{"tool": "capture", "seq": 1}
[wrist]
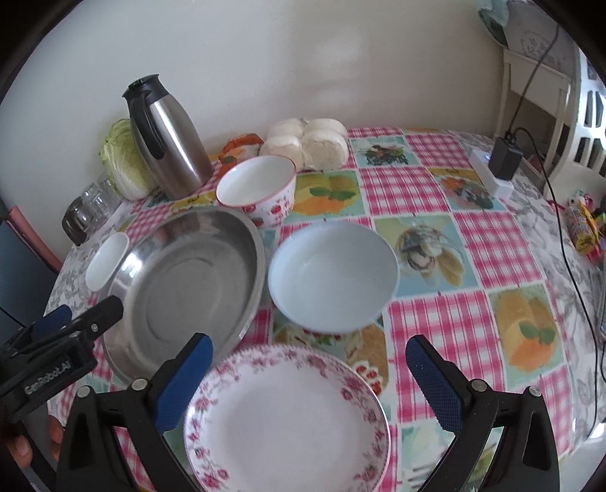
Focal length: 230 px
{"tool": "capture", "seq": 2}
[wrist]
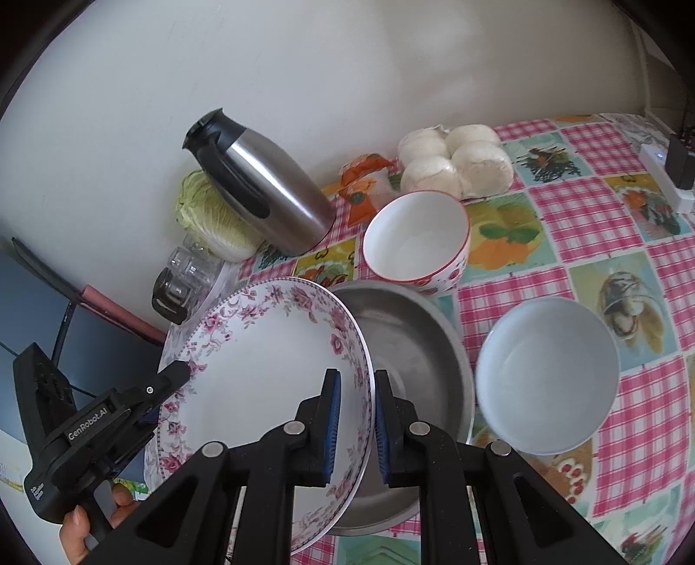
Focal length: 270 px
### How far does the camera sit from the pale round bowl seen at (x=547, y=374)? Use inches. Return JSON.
{"answer_in": 6.4}

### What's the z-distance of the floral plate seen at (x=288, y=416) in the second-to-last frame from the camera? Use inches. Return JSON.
{"answer_in": 7.0}

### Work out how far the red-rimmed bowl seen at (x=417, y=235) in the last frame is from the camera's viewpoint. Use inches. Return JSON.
{"answer_in": 12.1}

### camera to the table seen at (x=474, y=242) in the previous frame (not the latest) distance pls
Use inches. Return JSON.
{"answer_in": 9.8}

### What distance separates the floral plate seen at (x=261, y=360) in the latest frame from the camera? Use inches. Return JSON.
{"answer_in": 7.1}

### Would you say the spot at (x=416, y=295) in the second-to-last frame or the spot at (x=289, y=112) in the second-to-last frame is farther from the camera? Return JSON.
{"answer": "spot at (x=289, y=112) in the second-to-last frame"}

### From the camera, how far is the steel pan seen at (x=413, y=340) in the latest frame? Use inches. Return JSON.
{"answer_in": 9.2}

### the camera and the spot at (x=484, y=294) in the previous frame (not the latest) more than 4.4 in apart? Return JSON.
{"answer": true}

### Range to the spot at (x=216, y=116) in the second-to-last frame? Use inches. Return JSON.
{"answer_in": 18.1}

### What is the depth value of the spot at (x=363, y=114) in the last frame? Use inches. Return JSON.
{"answer_in": 15.5}

